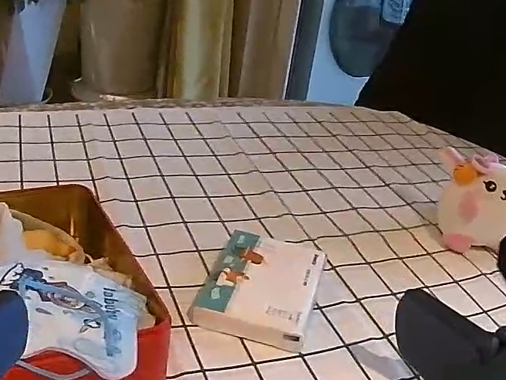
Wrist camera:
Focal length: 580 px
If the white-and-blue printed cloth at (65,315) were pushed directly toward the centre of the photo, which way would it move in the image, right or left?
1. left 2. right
2
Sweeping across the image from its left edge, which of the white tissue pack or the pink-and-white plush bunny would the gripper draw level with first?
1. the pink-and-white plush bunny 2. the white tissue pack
2
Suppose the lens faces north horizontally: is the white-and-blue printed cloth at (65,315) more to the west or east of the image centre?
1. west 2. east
1
